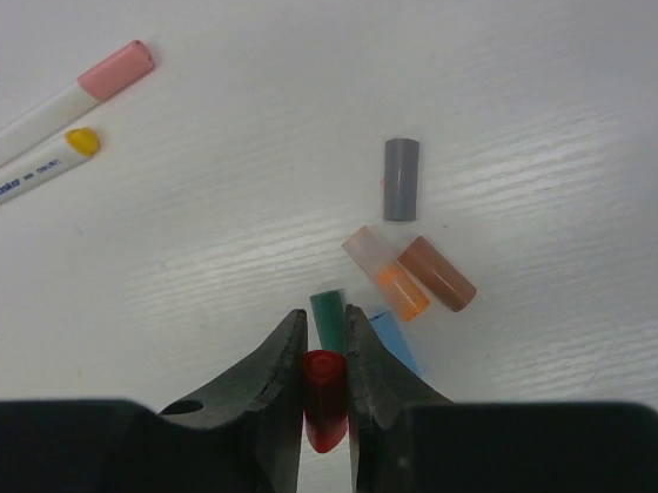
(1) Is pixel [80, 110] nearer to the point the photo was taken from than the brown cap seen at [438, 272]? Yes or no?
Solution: No.
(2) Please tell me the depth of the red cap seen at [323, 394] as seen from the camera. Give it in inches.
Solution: About 4.6 in.
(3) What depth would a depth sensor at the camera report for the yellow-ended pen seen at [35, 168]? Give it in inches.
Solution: About 8.1 in.
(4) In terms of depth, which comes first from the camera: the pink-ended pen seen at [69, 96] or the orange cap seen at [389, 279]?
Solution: The orange cap.
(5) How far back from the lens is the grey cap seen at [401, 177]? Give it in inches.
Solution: About 6.8 in.
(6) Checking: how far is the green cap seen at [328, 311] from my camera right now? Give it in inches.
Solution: About 7.1 in.
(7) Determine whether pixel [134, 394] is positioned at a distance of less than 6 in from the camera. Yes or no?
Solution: No.
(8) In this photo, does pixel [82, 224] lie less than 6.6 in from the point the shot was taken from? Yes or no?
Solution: No.
